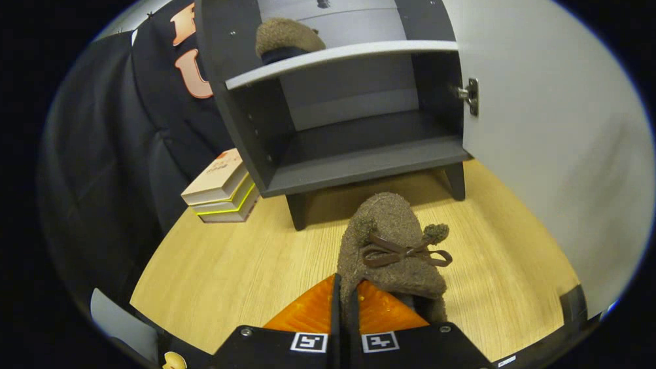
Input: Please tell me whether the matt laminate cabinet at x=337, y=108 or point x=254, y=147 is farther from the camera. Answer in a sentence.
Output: I'd go with the matt laminate cabinet at x=337, y=108.
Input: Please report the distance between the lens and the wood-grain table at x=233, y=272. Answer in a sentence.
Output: It's roughly 34.2 cm from the lens.
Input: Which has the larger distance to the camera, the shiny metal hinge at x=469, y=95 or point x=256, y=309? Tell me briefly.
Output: Looks like point x=256, y=309.
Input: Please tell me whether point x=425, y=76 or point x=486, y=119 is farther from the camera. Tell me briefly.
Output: point x=425, y=76
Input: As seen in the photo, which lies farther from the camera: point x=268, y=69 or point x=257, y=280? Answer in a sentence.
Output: That's point x=257, y=280.
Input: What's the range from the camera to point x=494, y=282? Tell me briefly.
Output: Somewhere near 19.5 cm.
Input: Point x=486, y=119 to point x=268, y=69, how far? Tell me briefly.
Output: Just about 27.9 cm.
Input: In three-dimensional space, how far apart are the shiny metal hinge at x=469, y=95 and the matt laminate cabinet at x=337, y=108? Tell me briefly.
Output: Straight line: 35.7 cm.
